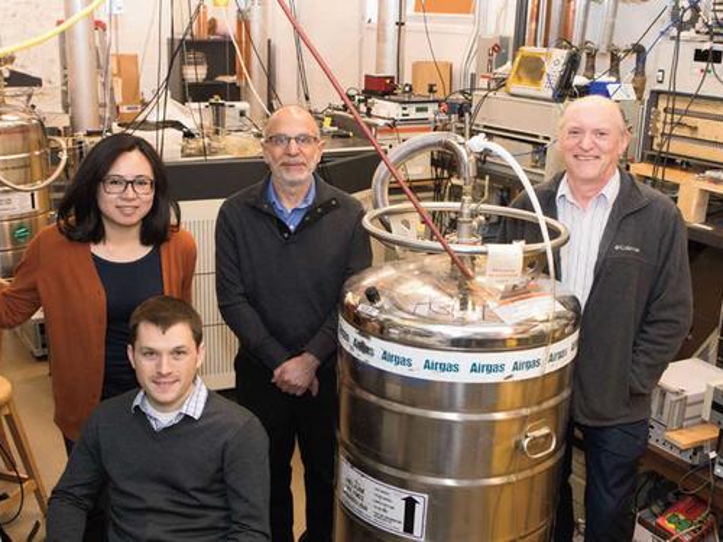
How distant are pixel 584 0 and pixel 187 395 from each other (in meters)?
2.95

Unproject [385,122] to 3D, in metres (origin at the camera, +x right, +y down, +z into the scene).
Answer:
(0.11, -0.67, 3.68)

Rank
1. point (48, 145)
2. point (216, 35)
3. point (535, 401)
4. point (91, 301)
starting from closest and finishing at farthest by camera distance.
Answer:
1. point (535, 401)
2. point (91, 301)
3. point (48, 145)
4. point (216, 35)

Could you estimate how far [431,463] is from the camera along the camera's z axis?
139cm

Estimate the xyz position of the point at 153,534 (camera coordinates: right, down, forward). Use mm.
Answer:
(-388, 493, 1532)

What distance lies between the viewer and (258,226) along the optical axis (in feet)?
6.33

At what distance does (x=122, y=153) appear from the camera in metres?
1.71

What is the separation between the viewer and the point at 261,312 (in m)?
1.97

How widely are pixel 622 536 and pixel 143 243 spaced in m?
1.30

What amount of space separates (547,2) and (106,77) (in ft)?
6.80

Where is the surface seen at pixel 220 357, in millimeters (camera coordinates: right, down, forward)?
(-546, 336, 3166)

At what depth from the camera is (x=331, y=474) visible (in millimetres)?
2076

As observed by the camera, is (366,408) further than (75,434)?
No

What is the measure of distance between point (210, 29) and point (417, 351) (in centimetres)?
548

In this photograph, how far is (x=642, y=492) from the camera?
2486mm

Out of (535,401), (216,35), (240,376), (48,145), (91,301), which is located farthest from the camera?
(216,35)

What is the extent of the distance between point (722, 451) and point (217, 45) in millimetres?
4922

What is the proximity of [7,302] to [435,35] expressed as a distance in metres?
4.42

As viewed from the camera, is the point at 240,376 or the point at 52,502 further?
the point at 240,376

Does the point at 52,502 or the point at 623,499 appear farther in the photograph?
the point at 623,499

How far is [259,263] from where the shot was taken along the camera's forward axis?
6.35 feet

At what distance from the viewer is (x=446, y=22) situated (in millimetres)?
5578

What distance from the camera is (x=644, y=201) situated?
1.78 meters
